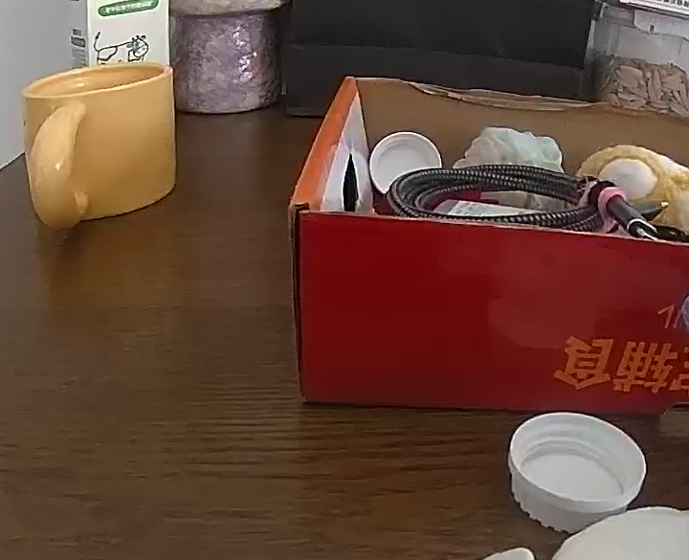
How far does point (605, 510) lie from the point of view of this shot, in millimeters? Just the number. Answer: 183
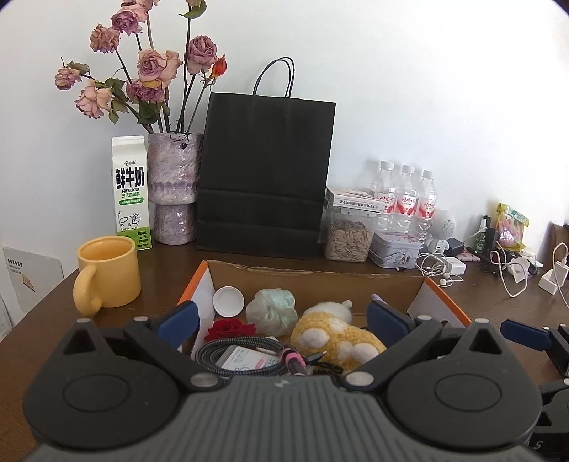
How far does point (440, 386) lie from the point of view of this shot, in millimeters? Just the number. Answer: 47
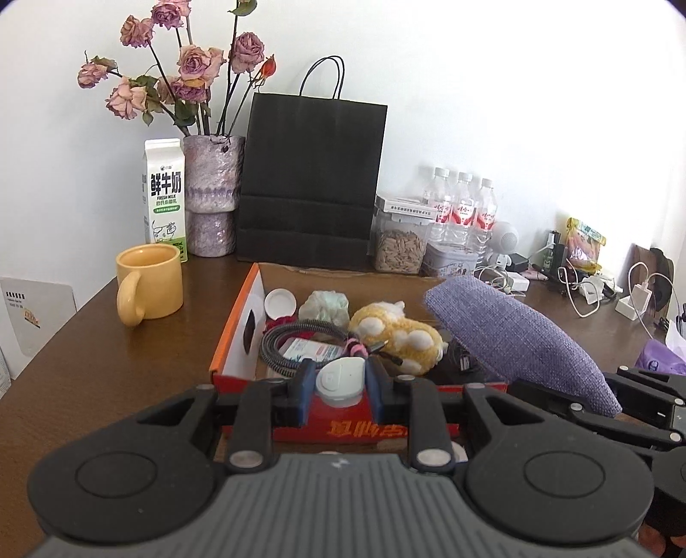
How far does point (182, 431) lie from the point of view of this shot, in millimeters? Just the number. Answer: 65
